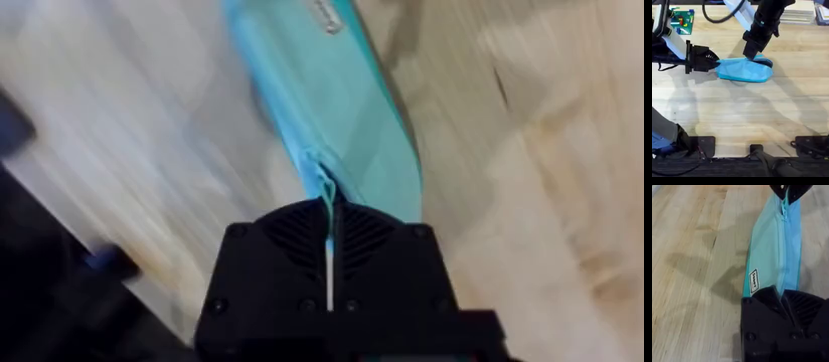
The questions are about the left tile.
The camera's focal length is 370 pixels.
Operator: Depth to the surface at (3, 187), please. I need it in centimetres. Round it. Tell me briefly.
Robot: The distance between the lens and the surface at (3, 187) is 38 cm.
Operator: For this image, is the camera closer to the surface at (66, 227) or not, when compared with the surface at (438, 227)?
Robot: No
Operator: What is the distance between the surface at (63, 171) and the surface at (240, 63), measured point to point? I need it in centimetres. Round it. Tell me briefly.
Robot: A string stretched from the surface at (63, 171) to the surface at (240, 63) would measure 23 cm.
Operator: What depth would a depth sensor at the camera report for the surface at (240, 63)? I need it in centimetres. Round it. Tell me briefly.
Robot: The range from the camera to the surface at (240, 63) is 29 cm.
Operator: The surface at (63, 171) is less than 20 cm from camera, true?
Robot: No
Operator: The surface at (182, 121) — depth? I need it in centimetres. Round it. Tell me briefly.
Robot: The z-distance from the camera to the surface at (182, 121) is 32 cm.
